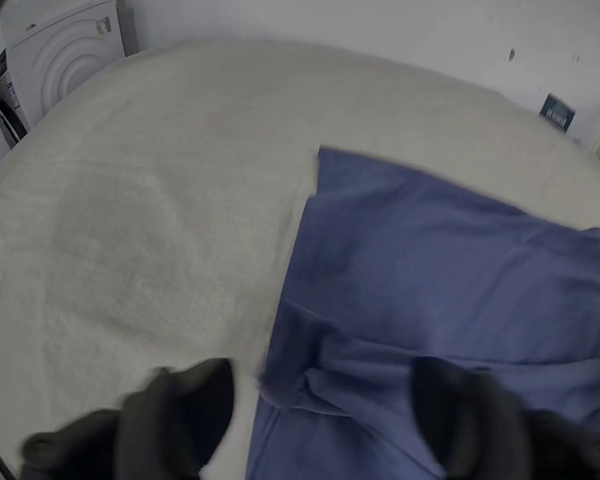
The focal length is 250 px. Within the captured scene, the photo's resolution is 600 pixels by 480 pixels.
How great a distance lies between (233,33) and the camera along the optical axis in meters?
0.765

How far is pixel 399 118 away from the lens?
33.6cm

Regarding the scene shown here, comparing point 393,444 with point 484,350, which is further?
point 484,350

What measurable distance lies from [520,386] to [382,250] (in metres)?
0.174

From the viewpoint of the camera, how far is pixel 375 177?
240 mm

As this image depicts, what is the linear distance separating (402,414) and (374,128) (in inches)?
12.75

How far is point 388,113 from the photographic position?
34.2 cm

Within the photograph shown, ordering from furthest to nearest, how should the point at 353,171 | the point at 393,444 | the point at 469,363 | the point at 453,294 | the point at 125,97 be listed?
the point at 125,97 → the point at 353,171 → the point at 453,294 → the point at 469,363 → the point at 393,444

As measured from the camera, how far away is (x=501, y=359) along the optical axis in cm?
14.5

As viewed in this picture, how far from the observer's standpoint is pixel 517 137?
382 mm

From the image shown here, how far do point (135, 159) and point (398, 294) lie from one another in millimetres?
328

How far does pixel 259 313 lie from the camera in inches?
6.69

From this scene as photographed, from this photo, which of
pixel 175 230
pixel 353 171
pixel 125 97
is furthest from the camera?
pixel 125 97

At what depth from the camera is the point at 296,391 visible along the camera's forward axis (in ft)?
0.455

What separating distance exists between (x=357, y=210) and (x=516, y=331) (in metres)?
0.187

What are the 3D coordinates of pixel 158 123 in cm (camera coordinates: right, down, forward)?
(-21.5, -17.2, 31.5)

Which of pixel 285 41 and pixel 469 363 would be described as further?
pixel 285 41

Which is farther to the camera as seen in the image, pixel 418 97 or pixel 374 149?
pixel 418 97

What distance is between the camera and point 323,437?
12.4 cm

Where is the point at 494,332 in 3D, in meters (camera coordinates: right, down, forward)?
(0.161, 0.077, 0.159)

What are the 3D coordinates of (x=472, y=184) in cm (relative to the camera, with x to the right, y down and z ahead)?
(21.4, -7.2, 26.0)

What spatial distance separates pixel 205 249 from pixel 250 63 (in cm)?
50.6

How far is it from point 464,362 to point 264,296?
0.159 m
